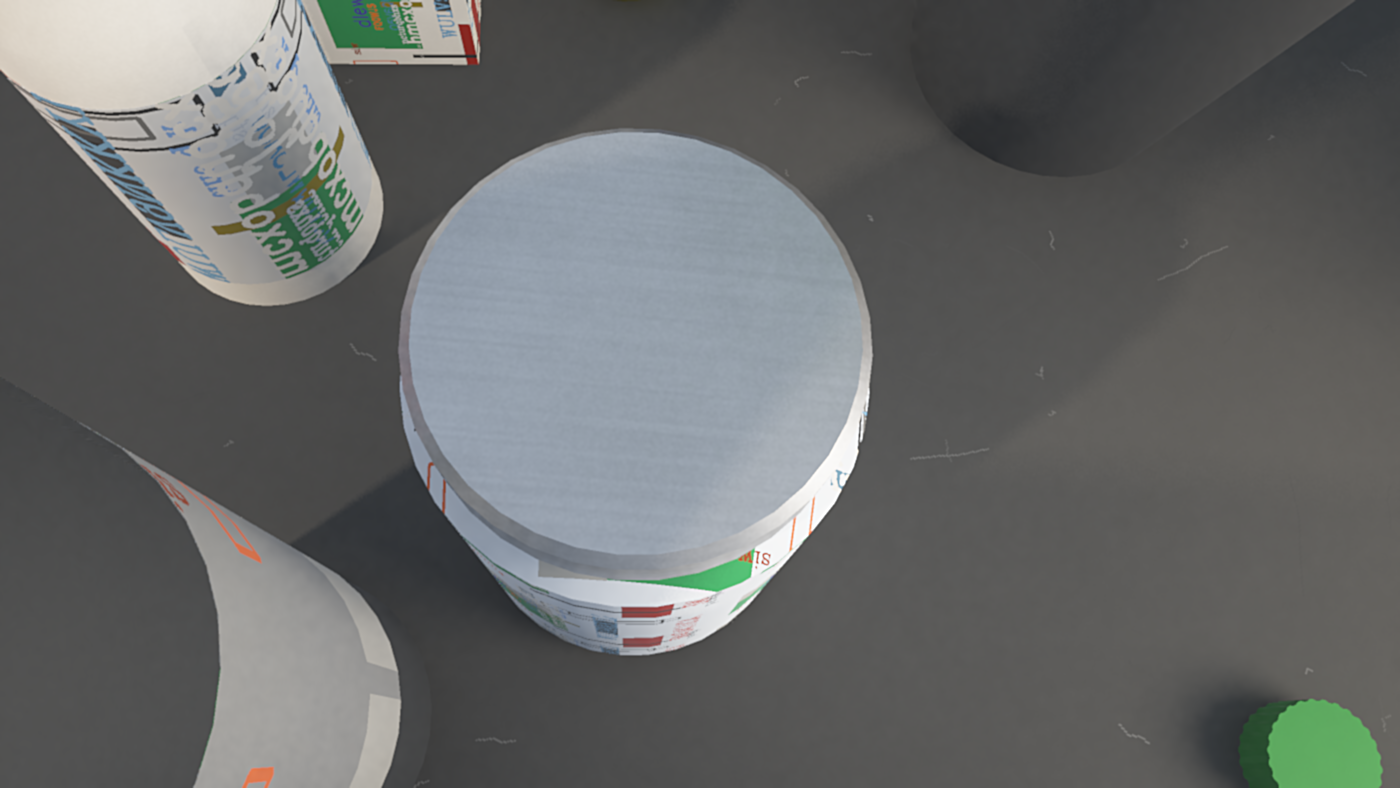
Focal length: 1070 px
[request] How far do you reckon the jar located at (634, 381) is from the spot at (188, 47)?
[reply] 0.113m.
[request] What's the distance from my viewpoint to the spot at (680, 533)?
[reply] 0.162m.
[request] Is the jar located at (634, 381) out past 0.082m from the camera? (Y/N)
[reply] Y.
